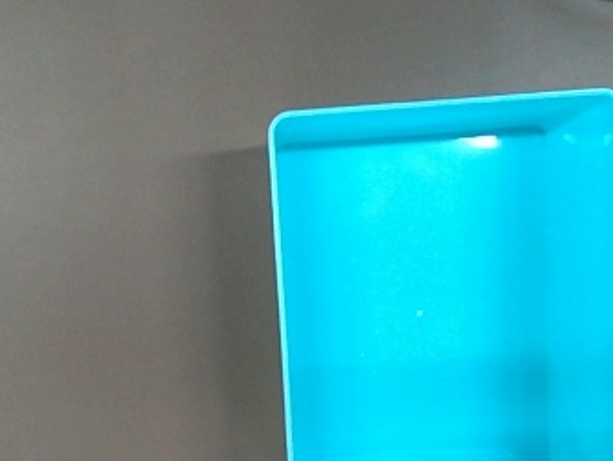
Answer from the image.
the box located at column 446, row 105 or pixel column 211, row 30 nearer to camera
the box located at column 446, row 105
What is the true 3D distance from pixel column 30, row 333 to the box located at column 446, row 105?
approximately 0.374 m
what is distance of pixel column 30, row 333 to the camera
approximately 0.575 m
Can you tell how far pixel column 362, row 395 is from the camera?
approximately 0.606 m
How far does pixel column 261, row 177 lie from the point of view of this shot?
approximately 0.596 m
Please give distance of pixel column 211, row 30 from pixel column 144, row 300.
approximately 0.227 m
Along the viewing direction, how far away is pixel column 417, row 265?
approximately 0.609 m
